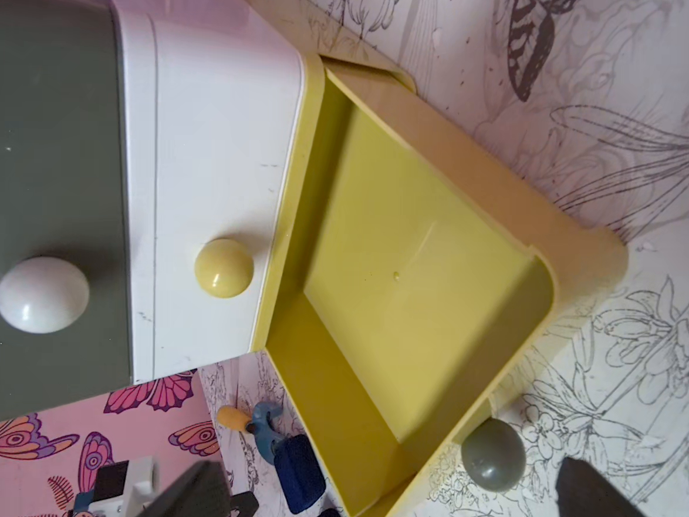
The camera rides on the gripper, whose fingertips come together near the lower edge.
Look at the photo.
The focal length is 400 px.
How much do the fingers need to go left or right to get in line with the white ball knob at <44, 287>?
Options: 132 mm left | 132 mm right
132 mm left

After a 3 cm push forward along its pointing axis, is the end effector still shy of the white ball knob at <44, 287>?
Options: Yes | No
Yes

